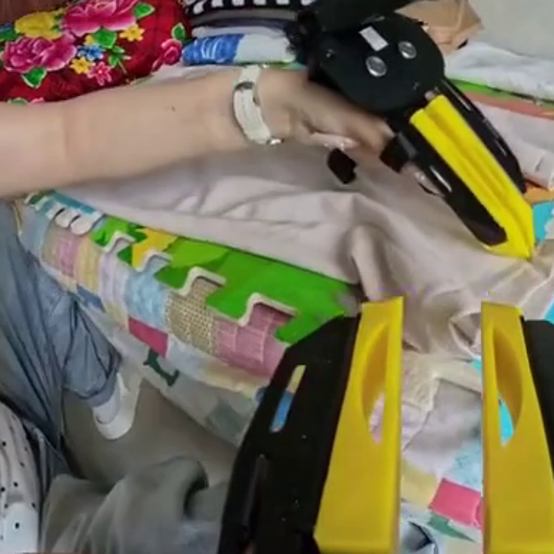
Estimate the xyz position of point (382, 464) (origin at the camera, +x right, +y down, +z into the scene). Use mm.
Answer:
(18, 34, 68)

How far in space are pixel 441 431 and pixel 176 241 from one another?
439 mm

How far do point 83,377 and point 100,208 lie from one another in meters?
0.804

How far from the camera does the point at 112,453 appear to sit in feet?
4.771

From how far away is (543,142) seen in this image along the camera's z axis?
0.566m

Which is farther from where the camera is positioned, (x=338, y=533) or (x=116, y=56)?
(x=116, y=56)

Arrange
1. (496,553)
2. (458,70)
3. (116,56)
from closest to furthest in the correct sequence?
(496,553) < (458,70) < (116,56)

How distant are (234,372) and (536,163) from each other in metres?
0.507

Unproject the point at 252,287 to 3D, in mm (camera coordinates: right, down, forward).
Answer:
(-29, 11, 480)

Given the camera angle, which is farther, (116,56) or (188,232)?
(116,56)

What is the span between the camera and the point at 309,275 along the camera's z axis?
0.462 meters

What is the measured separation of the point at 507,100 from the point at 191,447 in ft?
4.667

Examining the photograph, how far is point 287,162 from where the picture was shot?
2.188 ft

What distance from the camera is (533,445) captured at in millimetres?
60

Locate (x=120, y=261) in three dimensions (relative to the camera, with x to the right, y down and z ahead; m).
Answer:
(-0.239, -0.025, 0.620)

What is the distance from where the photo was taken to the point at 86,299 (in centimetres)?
80.3

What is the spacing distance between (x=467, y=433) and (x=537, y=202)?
1.156ft

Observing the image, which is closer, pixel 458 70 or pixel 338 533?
pixel 338 533

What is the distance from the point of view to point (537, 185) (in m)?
0.490

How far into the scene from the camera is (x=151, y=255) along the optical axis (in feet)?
1.949

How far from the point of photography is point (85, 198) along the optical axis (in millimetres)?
795

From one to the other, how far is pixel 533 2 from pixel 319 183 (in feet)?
3.888

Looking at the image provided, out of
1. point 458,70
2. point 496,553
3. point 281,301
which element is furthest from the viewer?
point 458,70
